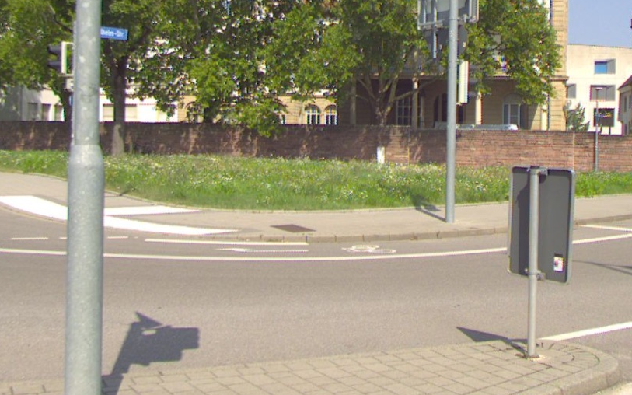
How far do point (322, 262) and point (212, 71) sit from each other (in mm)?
34922

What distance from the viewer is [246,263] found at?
32.3ft

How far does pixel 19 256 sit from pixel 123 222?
3.94 metres

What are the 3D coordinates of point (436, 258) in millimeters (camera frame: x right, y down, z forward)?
(1671, 808, 10711)

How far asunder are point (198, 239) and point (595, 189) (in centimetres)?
1501

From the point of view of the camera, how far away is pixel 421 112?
5442cm

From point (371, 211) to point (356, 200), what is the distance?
1.02 metres

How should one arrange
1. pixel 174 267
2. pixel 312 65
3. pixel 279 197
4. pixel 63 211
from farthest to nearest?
pixel 312 65 > pixel 279 197 > pixel 63 211 > pixel 174 267

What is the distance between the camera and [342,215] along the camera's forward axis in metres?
15.3

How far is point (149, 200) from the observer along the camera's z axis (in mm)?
16544

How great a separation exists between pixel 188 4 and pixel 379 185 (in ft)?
93.1

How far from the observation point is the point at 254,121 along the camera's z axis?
44584 millimetres

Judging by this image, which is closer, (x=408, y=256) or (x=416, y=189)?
(x=408, y=256)

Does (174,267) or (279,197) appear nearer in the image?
(174,267)

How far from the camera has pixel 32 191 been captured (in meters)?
17.7

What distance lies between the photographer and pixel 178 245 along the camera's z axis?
11.5 m

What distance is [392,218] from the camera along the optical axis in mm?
15151

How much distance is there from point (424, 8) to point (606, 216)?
6.29 m

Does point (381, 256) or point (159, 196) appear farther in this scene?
point (159, 196)

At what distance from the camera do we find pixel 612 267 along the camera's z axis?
10.1 m

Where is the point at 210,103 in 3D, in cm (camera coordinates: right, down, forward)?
(-662, -567, 4829)

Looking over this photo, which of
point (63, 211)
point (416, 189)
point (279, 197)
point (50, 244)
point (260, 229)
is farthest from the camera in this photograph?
point (416, 189)

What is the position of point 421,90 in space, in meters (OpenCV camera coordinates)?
(7.53, -7.33, 54.29)
